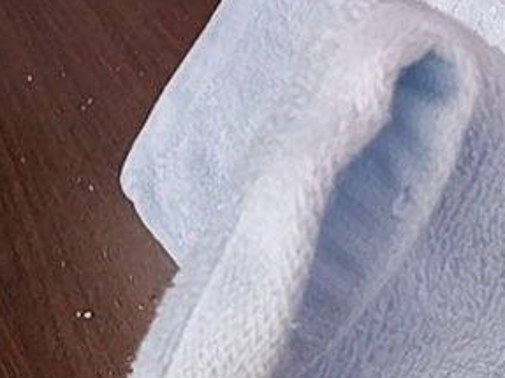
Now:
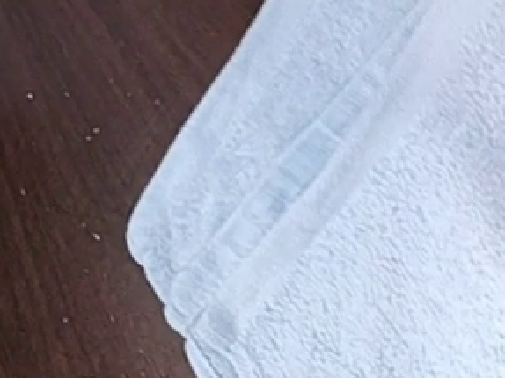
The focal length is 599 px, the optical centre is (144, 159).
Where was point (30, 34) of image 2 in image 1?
[29, 27]
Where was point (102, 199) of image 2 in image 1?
[96, 156]
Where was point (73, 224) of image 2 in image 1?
[69, 180]
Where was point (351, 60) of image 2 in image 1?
[291, 29]
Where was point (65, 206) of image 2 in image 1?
[63, 166]
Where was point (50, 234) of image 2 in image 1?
[48, 192]
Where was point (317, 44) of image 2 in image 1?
[267, 19]
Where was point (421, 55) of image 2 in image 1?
[342, 21]
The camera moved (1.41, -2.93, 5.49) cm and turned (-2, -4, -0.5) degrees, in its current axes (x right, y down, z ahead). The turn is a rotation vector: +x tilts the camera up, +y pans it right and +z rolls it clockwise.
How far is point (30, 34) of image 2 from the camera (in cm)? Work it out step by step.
In image 1: (29, 27)
Lens distortion: small
With the camera's turn undone = (29, 27) rotated by (2, 4, 0.5) degrees = (72, 6)
Disparity in x = 72 − 30 = 42 px
Pixels from centre = 72 − 144 = -72 px
Depth = (focal length × move right − pixels from centre × move ahead) / disparity = (599 × 1.41 − (-72) × 5.49) / 42 = (844.59 − (-395.28)) / 42 = 1239.87 / 42 = 29.5 cm
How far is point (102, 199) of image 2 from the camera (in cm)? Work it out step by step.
In image 1: (96, 156)
Lens distortion: small
With the camera's turn undone = (96, 156) rotated by (2, 4, 0.5) degrees = (138, 135)
Disparity in y = 135 − 199 = -64 px
Pixels from centre = 135 − 159 = -24 px
Depth = (focal length × move down − pixels from centre × move ahead) / disparity = (599 × (-2.93) − (-24) × 5.49) / (-64) = (-1755.07 − (-131.76)) / (-64) = -1623.31 / (-64) = 25.4 cm
